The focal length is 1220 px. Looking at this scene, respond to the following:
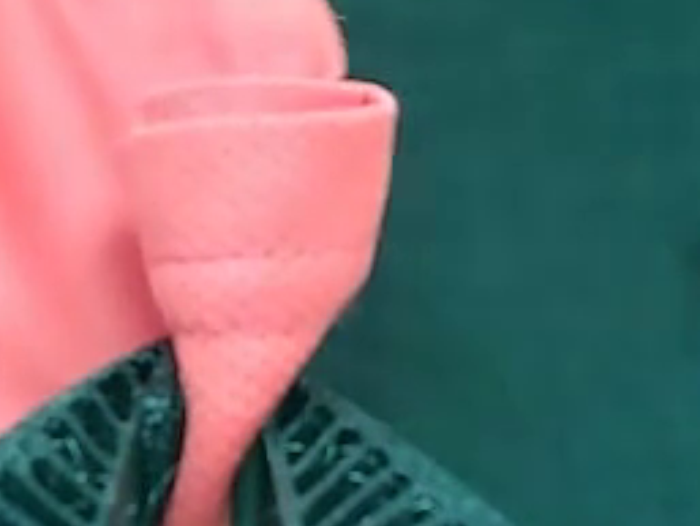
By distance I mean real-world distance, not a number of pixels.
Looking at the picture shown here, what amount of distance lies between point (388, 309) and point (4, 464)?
15.7 centimetres

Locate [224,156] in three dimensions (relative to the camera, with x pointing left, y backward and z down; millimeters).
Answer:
(12, -120, -10)

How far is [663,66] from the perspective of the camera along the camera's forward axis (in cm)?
26.2

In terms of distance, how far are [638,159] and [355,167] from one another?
154mm

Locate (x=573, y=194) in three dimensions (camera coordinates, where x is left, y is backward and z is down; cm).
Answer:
(-4.7, -26.3, -1.5)

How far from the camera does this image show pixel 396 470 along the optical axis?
11.2cm

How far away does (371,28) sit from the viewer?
0.813 feet

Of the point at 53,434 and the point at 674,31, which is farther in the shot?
the point at 674,31

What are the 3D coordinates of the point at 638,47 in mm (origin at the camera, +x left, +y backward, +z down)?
(-61, -260, -45)

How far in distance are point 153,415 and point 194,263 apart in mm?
16

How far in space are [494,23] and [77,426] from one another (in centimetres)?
16.3

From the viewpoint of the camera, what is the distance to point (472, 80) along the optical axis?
0.254 m

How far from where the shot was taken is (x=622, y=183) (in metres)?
0.265

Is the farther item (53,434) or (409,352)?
(409,352)

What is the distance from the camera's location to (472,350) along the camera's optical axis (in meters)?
0.265

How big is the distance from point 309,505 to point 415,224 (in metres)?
0.152

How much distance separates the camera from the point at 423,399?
26.5cm

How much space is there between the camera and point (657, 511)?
28.0 centimetres

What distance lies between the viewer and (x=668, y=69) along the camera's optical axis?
0.861 feet
